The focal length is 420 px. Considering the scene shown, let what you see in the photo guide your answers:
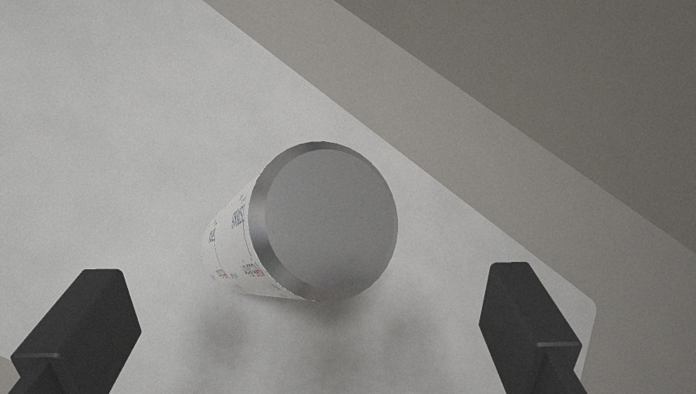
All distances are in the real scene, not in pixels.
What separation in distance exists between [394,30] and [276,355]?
1.400 metres

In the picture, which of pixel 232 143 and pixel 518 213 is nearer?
pixel 232 143

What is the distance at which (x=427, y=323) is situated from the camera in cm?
29.7

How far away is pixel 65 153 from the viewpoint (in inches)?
8.73

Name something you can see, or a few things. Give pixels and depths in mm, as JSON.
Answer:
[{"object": "can", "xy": [305, 227], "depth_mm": 129}]

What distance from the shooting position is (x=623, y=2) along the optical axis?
2142 mm

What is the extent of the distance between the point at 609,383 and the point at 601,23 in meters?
2.173

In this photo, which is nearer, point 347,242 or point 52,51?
point 347,242

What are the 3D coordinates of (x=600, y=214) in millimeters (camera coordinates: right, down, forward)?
(243, 17, 402)

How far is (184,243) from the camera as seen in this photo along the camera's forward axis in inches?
9.39

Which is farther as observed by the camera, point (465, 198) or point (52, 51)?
point (465, 198)

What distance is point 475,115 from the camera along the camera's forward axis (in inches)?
14.02

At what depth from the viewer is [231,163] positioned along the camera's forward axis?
0.847 ft

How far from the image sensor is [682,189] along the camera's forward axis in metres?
2.056

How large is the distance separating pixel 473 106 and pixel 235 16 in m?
0.202

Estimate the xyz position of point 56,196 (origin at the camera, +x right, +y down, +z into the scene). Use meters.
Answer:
(-0.151, 0.000, 0.216)

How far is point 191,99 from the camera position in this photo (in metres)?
0.255

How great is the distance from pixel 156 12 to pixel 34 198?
0.128 m
